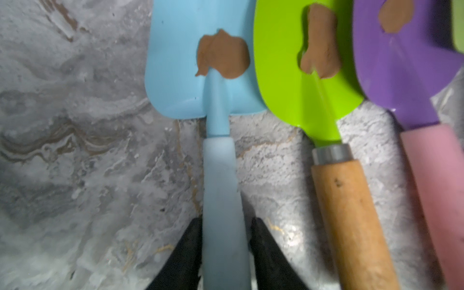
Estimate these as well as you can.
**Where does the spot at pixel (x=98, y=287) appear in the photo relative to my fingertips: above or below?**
Below

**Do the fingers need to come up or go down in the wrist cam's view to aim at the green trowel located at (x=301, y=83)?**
Up

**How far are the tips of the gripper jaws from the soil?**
About 9.4 cm

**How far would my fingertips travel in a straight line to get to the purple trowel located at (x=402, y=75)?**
About 12.4 cm

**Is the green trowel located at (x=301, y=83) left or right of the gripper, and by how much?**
Right 4.0 cm

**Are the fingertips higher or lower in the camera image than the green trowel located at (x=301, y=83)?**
Lower

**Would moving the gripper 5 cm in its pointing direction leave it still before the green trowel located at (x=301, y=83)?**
Nope

